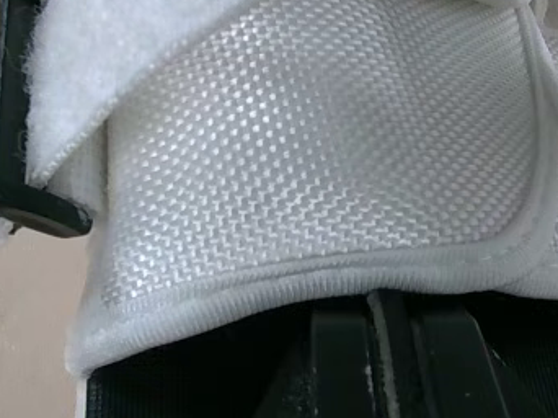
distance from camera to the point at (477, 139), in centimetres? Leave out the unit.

8.6

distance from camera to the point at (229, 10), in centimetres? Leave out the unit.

6.6

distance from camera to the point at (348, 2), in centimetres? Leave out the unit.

8.6

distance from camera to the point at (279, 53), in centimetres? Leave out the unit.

8.6

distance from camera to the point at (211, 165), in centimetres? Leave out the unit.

8.1

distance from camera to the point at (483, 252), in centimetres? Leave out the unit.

7.9

